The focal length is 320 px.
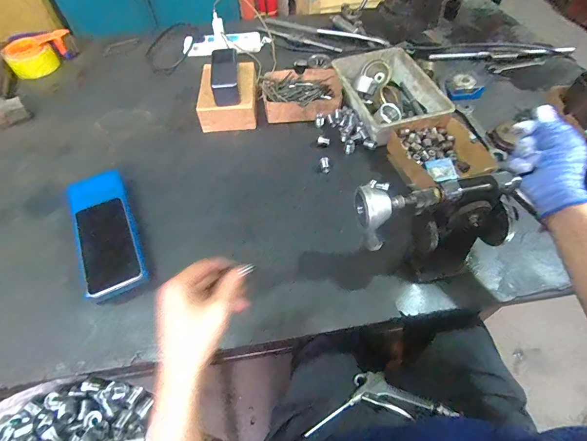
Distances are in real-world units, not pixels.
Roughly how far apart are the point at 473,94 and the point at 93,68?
0.983 metres

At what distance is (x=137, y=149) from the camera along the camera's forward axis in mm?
679

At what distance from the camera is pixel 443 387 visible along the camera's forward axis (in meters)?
0.521

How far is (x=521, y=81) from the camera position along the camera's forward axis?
0.885 metres

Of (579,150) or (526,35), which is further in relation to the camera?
(526,35)

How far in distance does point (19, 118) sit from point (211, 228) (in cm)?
58.3

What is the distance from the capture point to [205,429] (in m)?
0.862

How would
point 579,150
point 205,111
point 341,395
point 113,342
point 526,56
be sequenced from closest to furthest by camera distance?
point 579,150, point 113,342, point 341,395, point 205,111, point 526,56

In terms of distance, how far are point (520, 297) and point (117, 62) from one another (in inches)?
42.74

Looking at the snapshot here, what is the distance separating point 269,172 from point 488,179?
1.196 ft

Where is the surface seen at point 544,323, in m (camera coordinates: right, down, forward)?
(0.792, 0.324, 1.026)

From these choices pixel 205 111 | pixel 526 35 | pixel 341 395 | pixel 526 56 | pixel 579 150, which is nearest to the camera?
pixel 579 150

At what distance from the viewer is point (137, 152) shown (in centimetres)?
67.5

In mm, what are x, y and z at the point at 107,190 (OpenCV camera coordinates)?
(-328, -52, 574)

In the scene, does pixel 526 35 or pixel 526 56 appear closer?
pixel 526 56

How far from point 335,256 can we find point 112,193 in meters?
0.403

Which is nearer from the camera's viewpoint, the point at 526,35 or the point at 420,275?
the point at 420,275

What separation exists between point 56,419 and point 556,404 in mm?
1152

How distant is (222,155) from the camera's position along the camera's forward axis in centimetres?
65.8

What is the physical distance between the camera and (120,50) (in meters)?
0.961

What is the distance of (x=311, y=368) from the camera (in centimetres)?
55.4

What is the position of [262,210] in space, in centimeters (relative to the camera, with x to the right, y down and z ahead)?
(-5.5, -1.8, 57.0)

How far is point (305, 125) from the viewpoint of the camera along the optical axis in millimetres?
717
